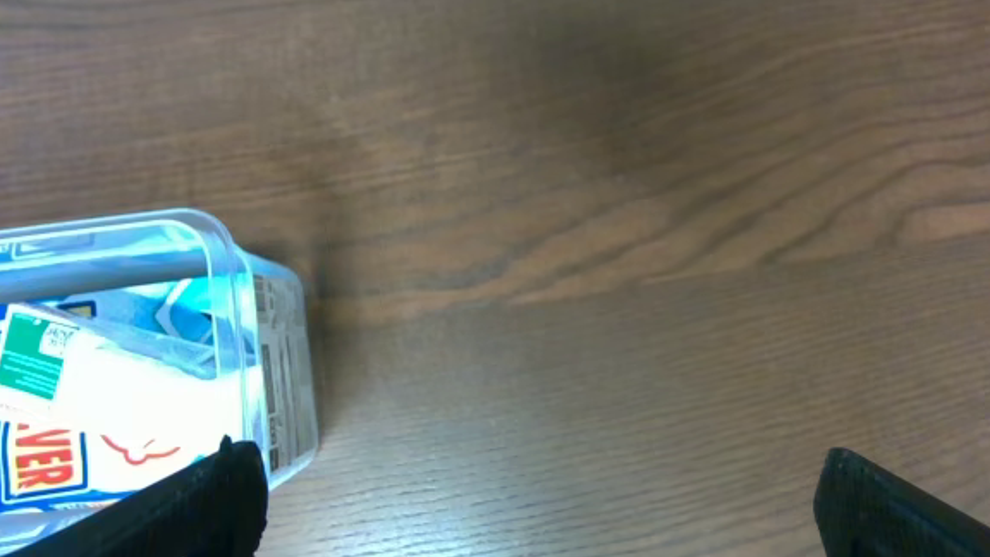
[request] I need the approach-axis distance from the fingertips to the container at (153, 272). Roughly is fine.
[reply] 178 mm
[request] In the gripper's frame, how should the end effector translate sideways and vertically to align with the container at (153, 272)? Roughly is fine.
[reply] 192 mm to the left; 36 mm down
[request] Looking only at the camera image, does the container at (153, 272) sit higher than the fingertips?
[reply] yes
